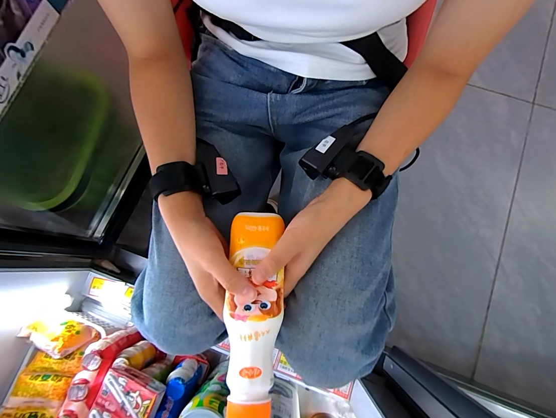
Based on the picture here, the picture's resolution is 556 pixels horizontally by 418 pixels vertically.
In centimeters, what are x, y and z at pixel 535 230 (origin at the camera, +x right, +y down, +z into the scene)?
(69.9, 5.8, 78.1)

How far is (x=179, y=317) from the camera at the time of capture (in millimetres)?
320

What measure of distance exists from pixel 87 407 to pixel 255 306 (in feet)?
1.306

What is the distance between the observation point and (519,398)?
2.219 feet

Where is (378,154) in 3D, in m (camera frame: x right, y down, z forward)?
(0.109, -0.059, 0.310)

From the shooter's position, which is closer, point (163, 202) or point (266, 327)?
point (266, 327)

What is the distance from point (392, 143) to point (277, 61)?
16.1cm

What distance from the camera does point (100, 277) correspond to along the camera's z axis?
62.9cm

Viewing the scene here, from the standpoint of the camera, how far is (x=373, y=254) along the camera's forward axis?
323 millimetres

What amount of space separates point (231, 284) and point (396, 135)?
230 millimetres

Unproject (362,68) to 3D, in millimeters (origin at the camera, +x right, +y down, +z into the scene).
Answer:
(102, -170, 347)

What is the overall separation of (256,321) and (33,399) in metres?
0.496

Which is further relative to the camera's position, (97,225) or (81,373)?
(97,225)

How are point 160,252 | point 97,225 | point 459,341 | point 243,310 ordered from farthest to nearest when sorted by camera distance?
point 459,341 > point 97,225 > point 160,252 > point 243,310

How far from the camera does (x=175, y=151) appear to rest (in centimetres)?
32.5

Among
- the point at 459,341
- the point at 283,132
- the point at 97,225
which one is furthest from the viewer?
the point at 459,341

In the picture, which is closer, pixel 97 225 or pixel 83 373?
pixel 83 373

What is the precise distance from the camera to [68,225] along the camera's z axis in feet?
2.565

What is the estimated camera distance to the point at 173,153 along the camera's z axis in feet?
1.061

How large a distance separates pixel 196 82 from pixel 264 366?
1.134 feet

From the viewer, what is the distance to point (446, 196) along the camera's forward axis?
80.0cm

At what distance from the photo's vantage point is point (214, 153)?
34.7 cm

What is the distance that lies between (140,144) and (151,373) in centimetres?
47.7
